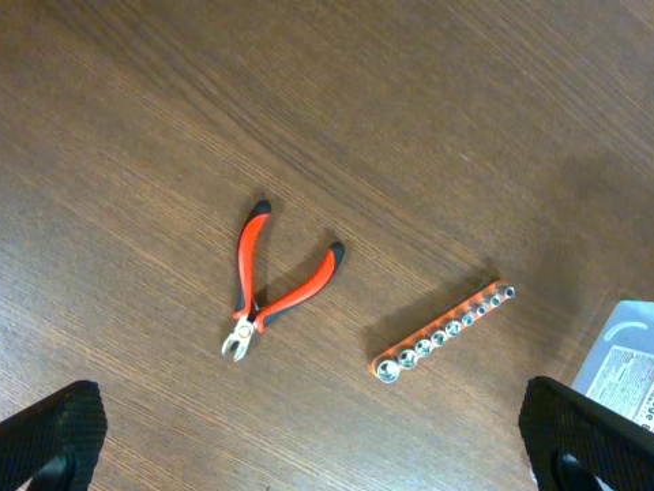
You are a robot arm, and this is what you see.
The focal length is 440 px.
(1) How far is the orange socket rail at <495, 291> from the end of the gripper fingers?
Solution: roughly 27.4 cm
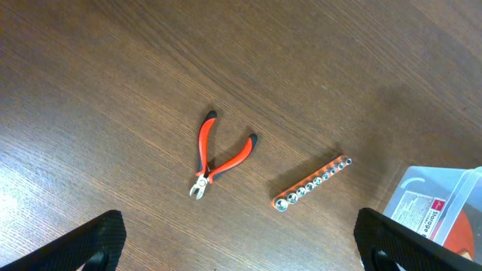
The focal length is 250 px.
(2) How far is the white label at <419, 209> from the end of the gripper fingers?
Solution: roughly 30.2 cm
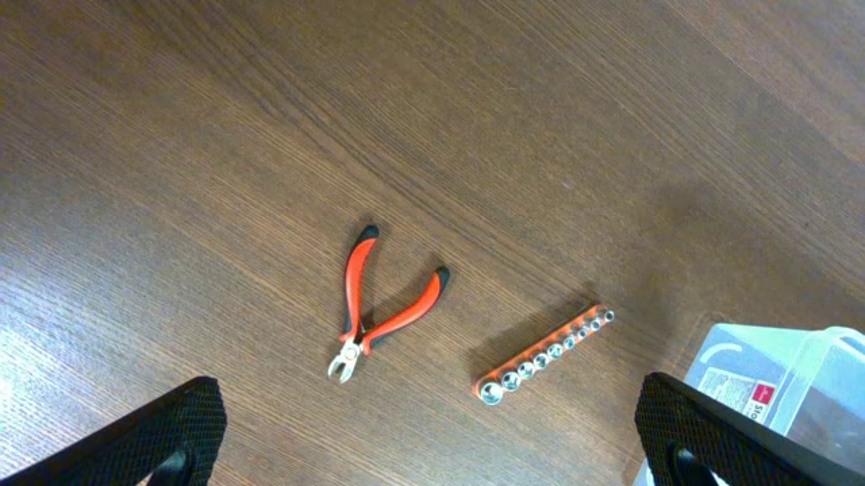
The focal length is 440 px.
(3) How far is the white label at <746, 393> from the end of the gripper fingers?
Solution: roughly 30.2 cm
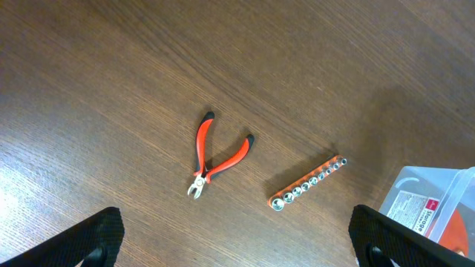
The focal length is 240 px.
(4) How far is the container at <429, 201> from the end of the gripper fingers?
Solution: roughly 29.9 cm
